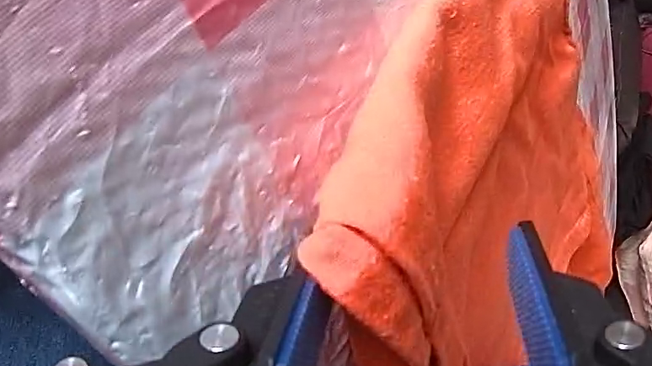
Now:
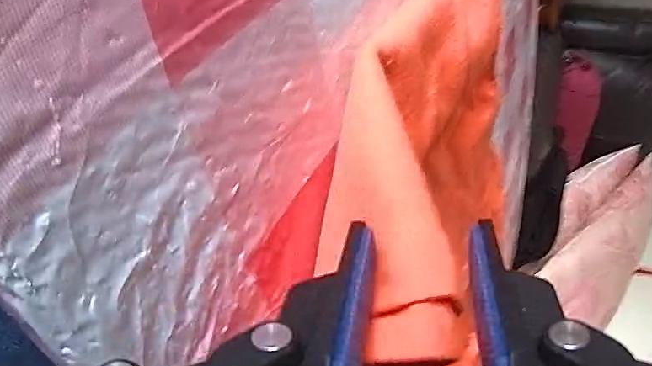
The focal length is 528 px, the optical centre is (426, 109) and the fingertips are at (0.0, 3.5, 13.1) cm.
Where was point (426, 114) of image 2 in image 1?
[503, 69]
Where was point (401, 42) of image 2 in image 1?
out of view
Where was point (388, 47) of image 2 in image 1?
[450, 2]
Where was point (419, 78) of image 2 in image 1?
[489, 32]
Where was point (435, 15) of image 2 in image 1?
out of view
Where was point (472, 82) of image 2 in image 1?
[547, 34]
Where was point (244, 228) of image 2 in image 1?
[313, 203]
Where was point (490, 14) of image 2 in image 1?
out of view
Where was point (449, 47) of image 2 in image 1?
out of view
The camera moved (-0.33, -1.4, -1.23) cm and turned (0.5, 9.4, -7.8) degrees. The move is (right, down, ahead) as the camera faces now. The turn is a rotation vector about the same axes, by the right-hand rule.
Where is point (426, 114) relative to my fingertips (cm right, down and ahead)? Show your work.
Match in image 1: (503, 69)
Lens distortion: small
Without the rotation = (503, 69) rotated by (-0.5, -9.4, 7.8) degrees = (420, 79)
Disparity in y = 79 - 114 = -35 px
Pixels from centre = 79 - 109 = -30 px
Depth = (focal length · move down - pixels from centre · move ahead) / disparity = (528 · (-1.4) - (-30) · (-1.23)) / (-35) = (-739.2 - 36.9) / (-35) = -776.1 / (-35) = 22.2 cm
Right of the camera = (x - centre x) · depth / focal length = (426 - 426) · 22.2 / 528 = 0.0 cm
Down from the camera = (y - centre y) · depth / focal length = (114 - 109) · 22.2 / 528 = 0.2 cm
Offset = (right, down, depth) - fingertips = (0.0, 0.2, 22.2) - (0.0, 3.5, 13.1) = (0.0, -3.3, 9.1) cm
If I closed now, would that point be between the fingertips? no
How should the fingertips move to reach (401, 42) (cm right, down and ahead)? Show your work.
Match in image 1: out of view, so can't triangulate
Depth by eye ≈ 20.2 cm
Right of the camera = (x - centre x) · depth / focal length = (401 - 426) · 20.2 / 528 = -1.0 cm
Down from the camera = (y - centre y) · depth / focal length = (42 - 109) · 20.2 / 528 = -2.6 cm
Offset = (right, down, depth) - fingertips = (-1.0, -2.6, 20.2) - (0.0, 3.5, 13.1) = (-1.0, -6.1, 7.1) cm
If I closed now, would that point be between the fingertips? no
